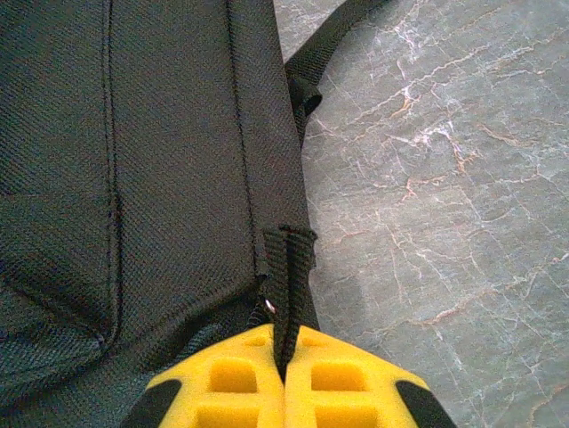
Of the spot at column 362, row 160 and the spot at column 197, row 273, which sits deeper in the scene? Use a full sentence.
Comparing the spot at column 362, row 160 with the spot at column 197, row 273, the object at greater depth is the spot at column 362, row 160.
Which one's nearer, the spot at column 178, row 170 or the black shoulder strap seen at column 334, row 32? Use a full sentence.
The nearer to the camera, of the spot at column 178, row 170 and the black shoulder strap seen at column 334, row 32, is the spot at column 178, row 170.
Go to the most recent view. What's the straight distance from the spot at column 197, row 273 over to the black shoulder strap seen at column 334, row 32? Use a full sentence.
Going straight from the spot at column 197, row 273 to the black shoulder strap seen at column 334, row 32 covers 16.3 centimetres.
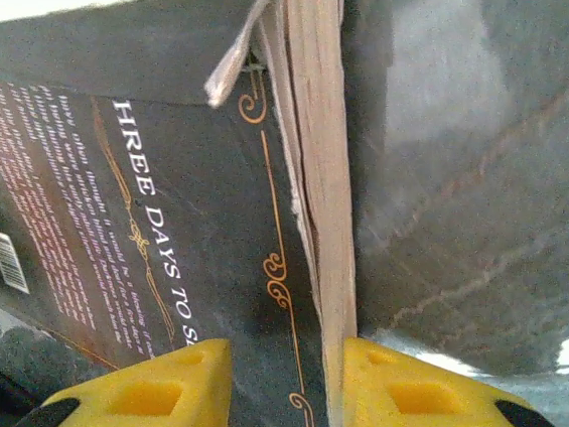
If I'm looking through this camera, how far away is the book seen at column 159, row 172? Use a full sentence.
The camera sees the book seen at column 159, row 172 at a depth of 10.9 centimetres.
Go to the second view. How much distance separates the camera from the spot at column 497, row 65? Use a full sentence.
The camera sees the spot at column 497, row 65 at a depth of 6.5 centimetres.
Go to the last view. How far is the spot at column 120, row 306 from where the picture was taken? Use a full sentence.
The camera is separated from the spot at column 120, row 306 by 15.5 centimetres.
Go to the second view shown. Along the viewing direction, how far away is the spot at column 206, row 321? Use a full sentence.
The z-distance from the camera to the spot at column 206, row 321 is 12.7 centimetres.
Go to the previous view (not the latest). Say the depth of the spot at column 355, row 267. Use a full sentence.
The camera's distance to the spot at column 355, row 267 comes out to 18.7 centimetres.
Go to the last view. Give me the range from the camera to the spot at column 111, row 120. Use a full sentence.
The spot at column 111, row 120 lies at roughly 11.0 centimetres from the camera.
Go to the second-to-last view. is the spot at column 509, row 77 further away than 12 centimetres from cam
Yes
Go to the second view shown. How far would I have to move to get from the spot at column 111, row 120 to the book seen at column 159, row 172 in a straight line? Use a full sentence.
The book seen at column 159, row 172 lies at a distance from the spot at column 111, row 120 of about 2.1 centimetres.
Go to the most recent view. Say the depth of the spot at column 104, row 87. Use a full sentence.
The z-distance from the camera to the spot at column 104, row 87 is 10.4 centimetres.
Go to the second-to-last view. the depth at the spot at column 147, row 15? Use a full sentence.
Measured from the camera, the spot at column 147, row 15 is 19.2 centimetres away.
